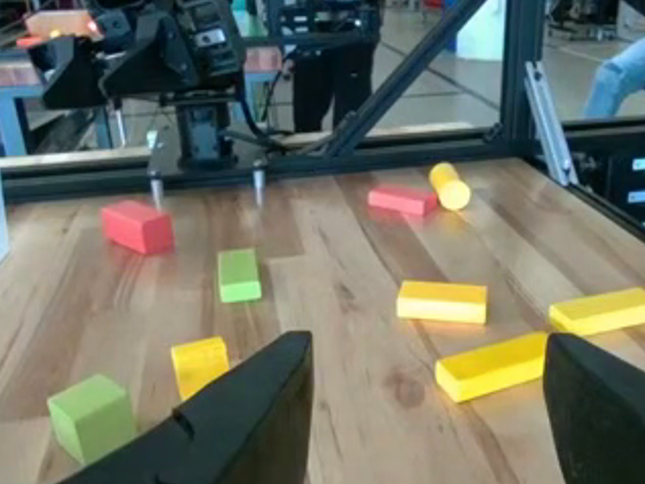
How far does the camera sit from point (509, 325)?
0.44 metres

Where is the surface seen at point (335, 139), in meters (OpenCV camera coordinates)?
(0.017, -0.117, 0.764)

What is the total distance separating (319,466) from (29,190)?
1.717ft

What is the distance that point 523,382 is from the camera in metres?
0.38

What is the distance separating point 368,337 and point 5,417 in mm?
221

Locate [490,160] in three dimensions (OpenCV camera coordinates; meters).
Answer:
(0.204, -0.099, 0.785)

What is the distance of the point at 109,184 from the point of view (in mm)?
734

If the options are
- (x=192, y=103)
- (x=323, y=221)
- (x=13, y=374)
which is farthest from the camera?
(x=192, y=103)

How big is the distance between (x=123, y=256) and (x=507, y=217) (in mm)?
350

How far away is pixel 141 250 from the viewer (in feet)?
1.92

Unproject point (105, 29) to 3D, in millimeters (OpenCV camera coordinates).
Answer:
(-175, -172, 553)

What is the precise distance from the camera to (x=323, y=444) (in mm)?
350

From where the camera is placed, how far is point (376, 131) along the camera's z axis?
2.772 feet

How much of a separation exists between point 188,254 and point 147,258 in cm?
3.4

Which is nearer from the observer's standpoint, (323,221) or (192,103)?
(323,221)

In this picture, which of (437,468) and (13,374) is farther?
(13,374)

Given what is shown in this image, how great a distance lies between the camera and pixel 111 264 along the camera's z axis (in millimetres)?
572

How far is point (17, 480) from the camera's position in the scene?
0.34 m

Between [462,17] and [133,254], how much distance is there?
0.43 m

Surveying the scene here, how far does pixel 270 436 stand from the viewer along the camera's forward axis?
0.246ft

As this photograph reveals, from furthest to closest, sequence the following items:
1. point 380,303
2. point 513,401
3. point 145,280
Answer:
1. point 145,280
2. point 380,303
3. point 513,401

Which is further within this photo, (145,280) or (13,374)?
(145,280)

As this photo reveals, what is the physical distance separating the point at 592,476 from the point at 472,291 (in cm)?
37.7
